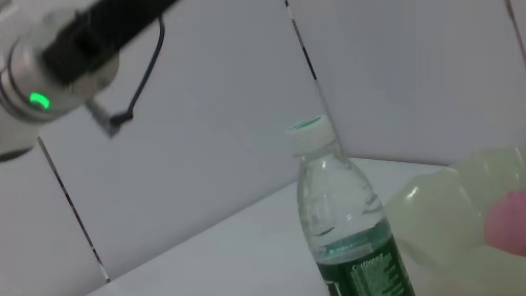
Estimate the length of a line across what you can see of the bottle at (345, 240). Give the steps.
Physical span ≈ 5.7 cm
Edge pixels: (312, 253), (388, 225)
Apparent span = √((388 - 312)² + (253 - 225)²) = 81 px
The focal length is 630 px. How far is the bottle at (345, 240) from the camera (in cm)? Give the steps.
Depth = focal length × physical span / apparent span = 630 × 5.7 / 81 = 44.3 cm
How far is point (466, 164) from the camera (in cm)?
61.7
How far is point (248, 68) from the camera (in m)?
0.927
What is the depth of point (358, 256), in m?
0.434
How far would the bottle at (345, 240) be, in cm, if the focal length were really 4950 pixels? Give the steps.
Depth = focal length × physical span / apparent span = 4950 × 5.7 / 81 = 348.3 cm
